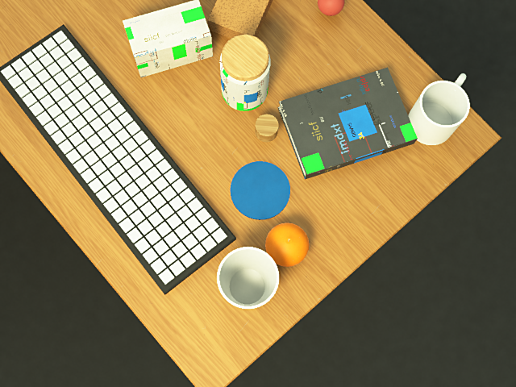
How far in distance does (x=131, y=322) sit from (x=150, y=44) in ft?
2.517

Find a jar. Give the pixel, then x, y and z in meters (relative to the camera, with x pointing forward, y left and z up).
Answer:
[244, 72], at (0.972, 0.018, 0.166)

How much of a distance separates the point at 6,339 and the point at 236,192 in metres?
0.816

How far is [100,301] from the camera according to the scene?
5.270 ft

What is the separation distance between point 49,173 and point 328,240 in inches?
16.77

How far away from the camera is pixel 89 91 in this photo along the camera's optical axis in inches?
42.26

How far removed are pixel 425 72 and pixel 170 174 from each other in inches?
16.91

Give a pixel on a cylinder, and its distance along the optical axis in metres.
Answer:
[266,127], 1.054 metres

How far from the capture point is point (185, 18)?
1.048 metres

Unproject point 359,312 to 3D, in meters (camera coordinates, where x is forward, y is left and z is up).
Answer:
(1.615, -0.230, -0.271)

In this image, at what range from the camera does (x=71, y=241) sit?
1640 millimetres

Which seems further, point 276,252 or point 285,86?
point 285,86

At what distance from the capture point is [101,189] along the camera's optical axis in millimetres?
1035

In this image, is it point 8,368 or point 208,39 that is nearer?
point 208,39

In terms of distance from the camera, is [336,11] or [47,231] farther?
[47,231]

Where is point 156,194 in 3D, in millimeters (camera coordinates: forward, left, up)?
(1038, 149, -2)

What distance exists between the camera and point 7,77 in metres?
1.076

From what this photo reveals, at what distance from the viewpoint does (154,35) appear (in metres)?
1.040

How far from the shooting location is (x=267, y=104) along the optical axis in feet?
3.588
